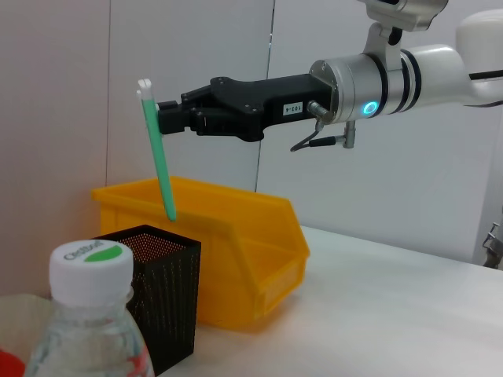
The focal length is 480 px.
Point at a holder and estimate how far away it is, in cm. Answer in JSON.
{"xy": [160, 298], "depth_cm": 39.3}
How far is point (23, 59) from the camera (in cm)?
46.4
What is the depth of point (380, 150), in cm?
83.7
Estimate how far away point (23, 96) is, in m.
0.471
